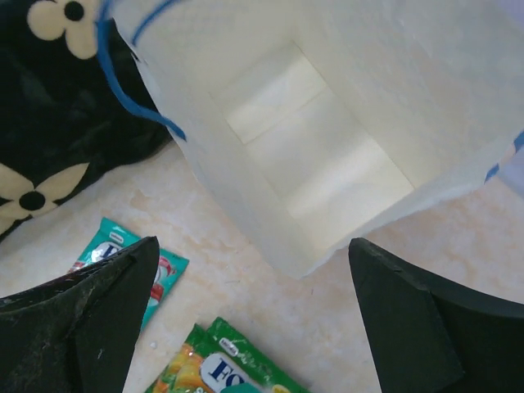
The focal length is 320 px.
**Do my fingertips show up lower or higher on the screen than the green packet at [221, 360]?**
Higher

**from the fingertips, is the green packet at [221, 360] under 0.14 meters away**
No

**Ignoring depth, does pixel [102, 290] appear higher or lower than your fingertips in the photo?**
Lower

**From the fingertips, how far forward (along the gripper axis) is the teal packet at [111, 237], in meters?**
0.161

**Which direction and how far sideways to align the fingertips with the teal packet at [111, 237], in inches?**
left 7.9

